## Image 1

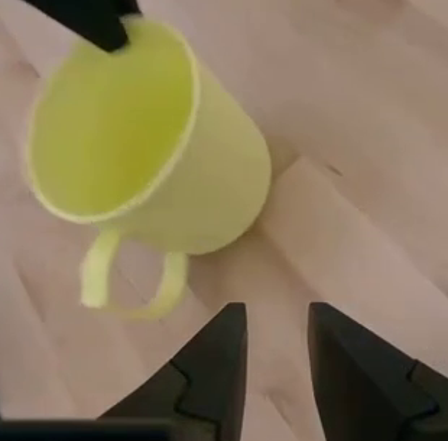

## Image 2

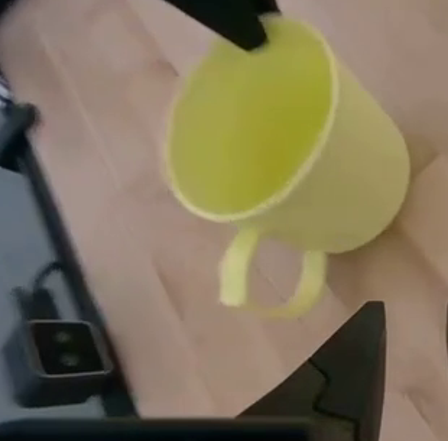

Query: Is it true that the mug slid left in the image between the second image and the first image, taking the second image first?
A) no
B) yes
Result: B
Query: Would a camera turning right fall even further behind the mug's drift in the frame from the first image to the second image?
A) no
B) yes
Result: A
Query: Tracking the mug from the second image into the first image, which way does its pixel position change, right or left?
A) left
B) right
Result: A
